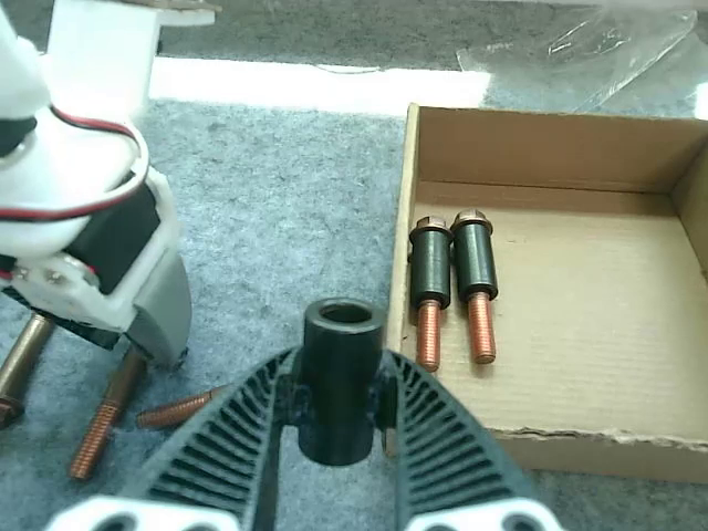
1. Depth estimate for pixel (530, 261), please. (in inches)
roughly 9.6in
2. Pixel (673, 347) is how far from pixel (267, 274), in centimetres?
roughly 18.5cm
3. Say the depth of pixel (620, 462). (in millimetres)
roughly 170mm
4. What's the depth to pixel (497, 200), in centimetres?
roughly 26.9cm
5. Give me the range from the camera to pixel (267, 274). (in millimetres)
roughly 242mm
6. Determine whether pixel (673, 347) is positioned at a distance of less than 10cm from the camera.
no
